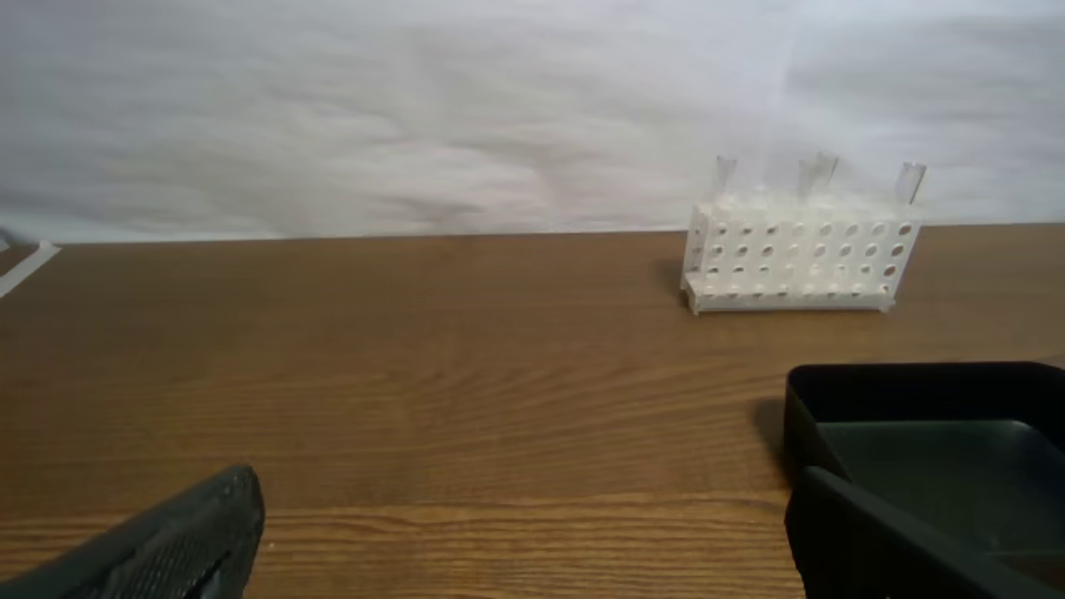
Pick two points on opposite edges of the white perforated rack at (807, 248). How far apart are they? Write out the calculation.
True size ≈ 18.6 cm
Opposite edges: (687, 234), (917, 232)
Size in pixels = √((917 − 687)² + (234 − 232)²) = 230 px
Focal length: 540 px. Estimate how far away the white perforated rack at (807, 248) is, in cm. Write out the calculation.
Depth = focal length × true size ÷ size in pixels = 540 × 18.6 ÷ 230 = 43.7 cm
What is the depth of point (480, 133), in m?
0.58
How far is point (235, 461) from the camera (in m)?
0.33
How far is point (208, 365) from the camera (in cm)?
42.1
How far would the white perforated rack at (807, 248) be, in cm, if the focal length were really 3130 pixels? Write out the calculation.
Depth = focal length × true size ÷ size in pixels = 3130 × 18.6 ÷ 230 = 253.1 cm
